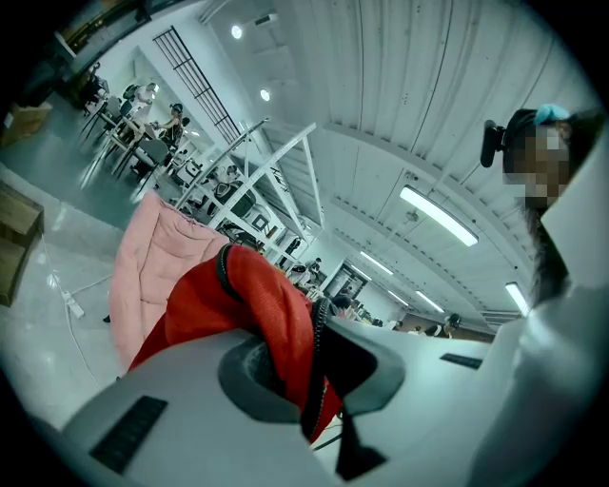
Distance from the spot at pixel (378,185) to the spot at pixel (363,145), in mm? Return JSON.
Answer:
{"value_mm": 852}
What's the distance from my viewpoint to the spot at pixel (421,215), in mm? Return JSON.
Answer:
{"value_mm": 2006}
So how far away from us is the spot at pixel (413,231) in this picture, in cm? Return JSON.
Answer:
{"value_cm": 246.6}
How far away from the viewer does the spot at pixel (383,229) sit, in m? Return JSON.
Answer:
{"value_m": 3.072}
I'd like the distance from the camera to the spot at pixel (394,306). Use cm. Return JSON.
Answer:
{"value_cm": 406.5}
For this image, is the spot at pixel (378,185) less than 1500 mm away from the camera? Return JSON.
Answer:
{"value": false}
